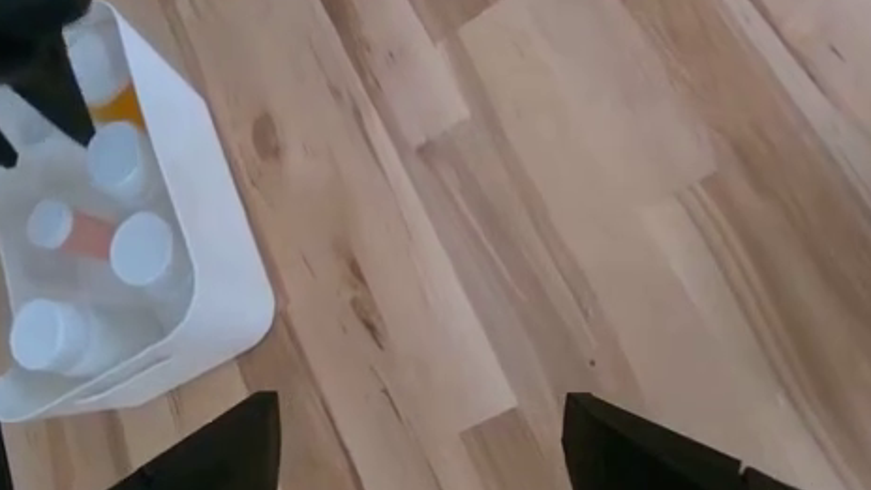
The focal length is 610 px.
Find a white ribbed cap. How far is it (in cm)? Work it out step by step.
Location: (96, 55)
Opposite edges: (86, 30), (113, 97)
Span in the image = √((113 - 86)² + (97 - 30)²) = 72 px
True span ≈ 3.9 cm
Depth = focal length · true span / span in the image = 610 · 3.9 / 72 = 33.0 cm
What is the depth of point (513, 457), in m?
0.282
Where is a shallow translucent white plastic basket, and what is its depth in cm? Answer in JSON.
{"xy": [222, 327], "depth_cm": 29.2}
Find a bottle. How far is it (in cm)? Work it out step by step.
Location: (68, 340)
Opposite edges: (76, 376), (87, 309)
Span in the image = √((87 - 76)² + (376 - 309)²) = 68 px
True span ≈ 3.4 cm
Depth = focal length · true span / span in the image = 610 · 3.4 / 68 = 30.5 cm
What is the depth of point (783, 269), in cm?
25.4
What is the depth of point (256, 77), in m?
0.372
